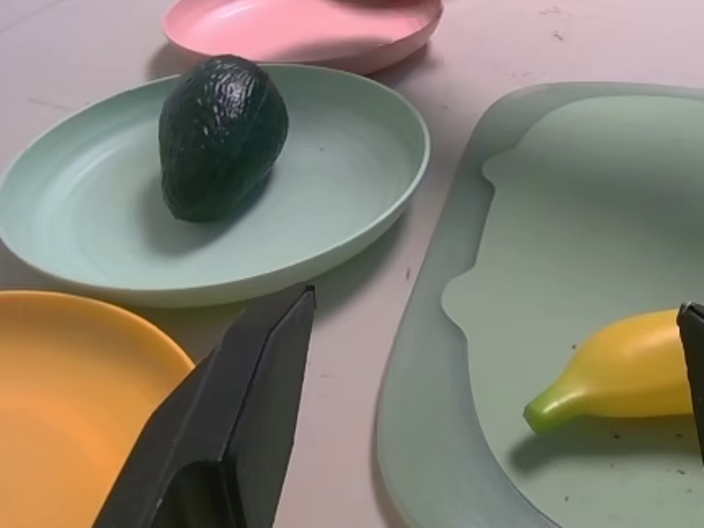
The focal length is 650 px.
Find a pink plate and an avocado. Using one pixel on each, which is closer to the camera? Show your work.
Pink plate: pixel (260, 17), depth ≈ 48.5 cm
Avocado: pixel (224, 116), depth ≈ 28.7 cm
Comparison: 28.7 < 48.5
Answer: avocado
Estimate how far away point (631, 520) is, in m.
0.19
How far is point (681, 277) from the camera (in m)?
0.27
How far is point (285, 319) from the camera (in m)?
0.11
